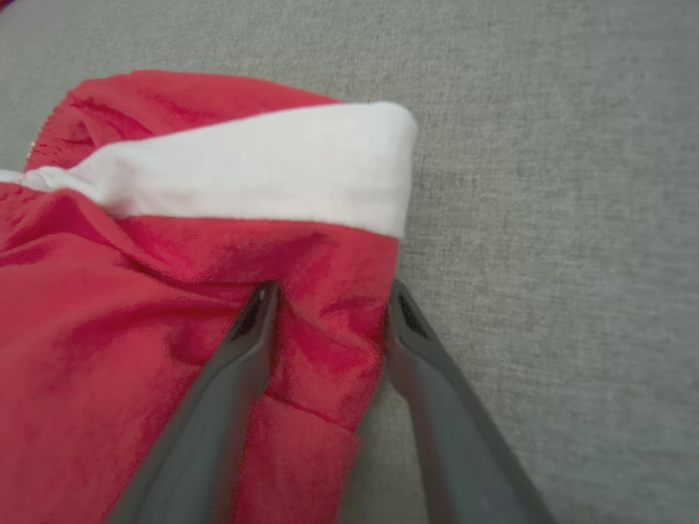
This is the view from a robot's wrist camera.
In camera coordinates, the point at (348, 476) has a depth of nine centimetres.
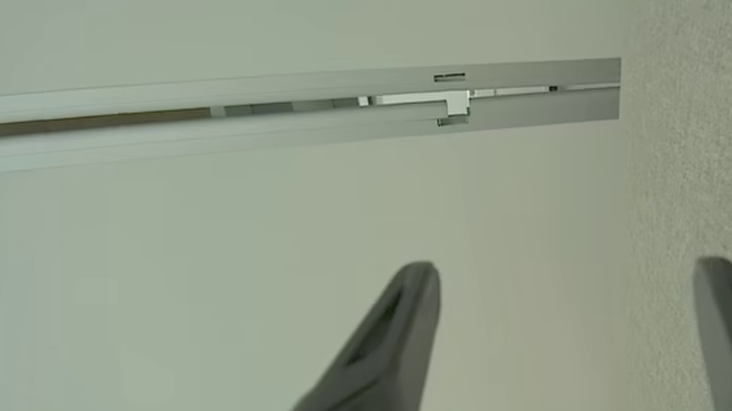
In camera coordinates, the point at (91, 342) has a depth of ninety-eight centimetres.
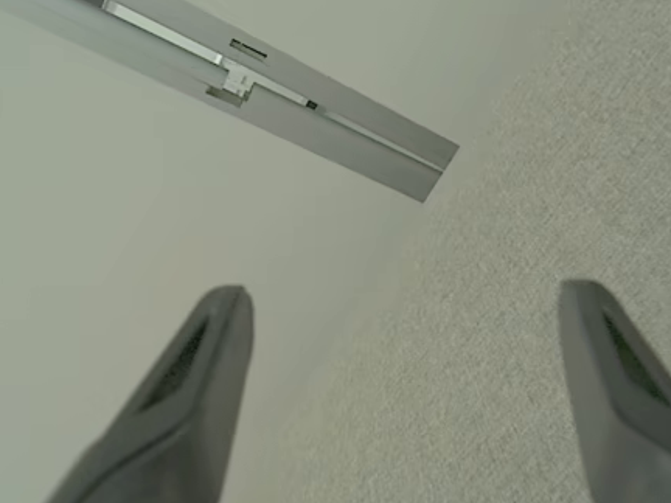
In camera coordinates, the point at (22, 263) has a depth of eighty-four centimetres.
